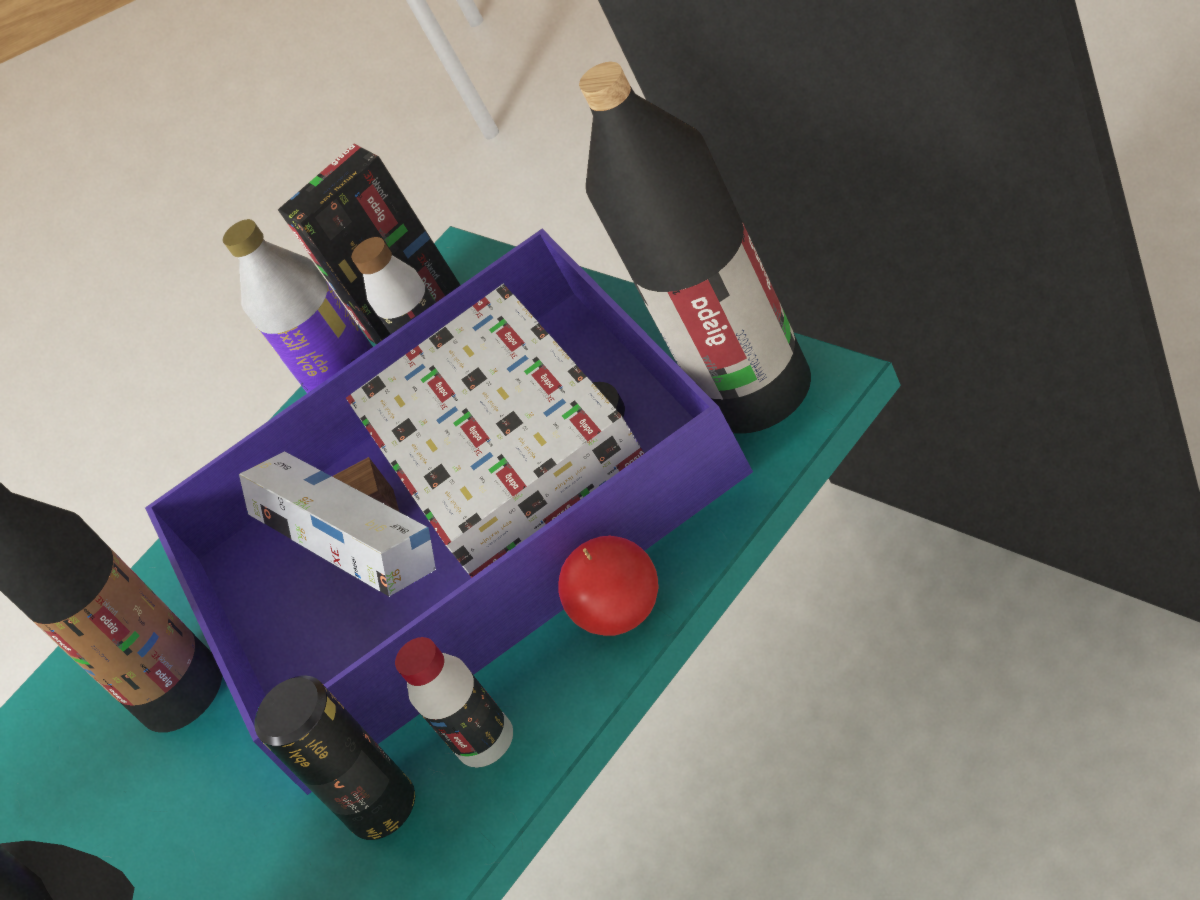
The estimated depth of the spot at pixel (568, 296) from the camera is 1.51 m.
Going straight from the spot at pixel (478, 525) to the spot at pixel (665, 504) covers 0.14 m.
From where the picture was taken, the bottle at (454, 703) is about 1.17 m away.
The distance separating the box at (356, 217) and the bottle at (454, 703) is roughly 0.49 m.
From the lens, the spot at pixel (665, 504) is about 1.27 m away.
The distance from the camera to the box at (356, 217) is 1.48 m.
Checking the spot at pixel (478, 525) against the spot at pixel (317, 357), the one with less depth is the spot at pixel (478, 525).
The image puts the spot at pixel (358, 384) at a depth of 1.46 m.
